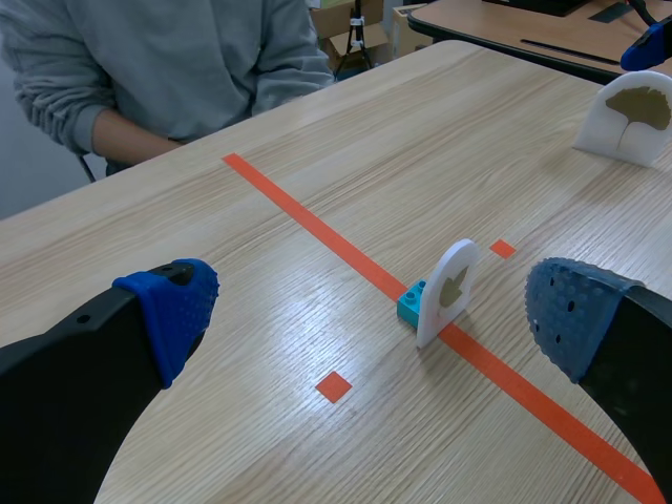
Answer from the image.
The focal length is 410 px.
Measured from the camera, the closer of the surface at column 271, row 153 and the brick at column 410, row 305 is the brick at column 410, row 305.
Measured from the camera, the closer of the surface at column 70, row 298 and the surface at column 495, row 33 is the surface at column 70, row 298.
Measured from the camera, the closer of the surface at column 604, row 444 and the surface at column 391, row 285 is the surface at column 604, row 444.
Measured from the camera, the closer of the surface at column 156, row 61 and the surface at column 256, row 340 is the surface at column 256, row 340.
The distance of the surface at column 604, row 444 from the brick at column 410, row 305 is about 16.1 cm.
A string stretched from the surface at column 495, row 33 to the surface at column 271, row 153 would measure 54.5 cm.
